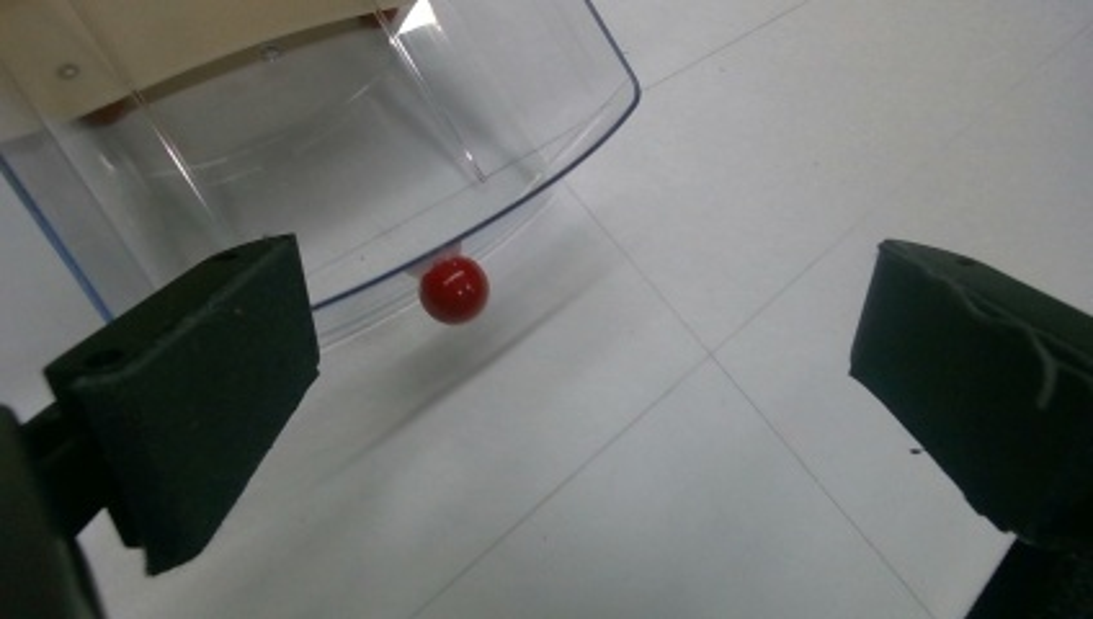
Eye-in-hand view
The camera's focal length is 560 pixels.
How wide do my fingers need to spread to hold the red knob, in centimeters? 1.6
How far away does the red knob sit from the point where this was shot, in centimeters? 13.4
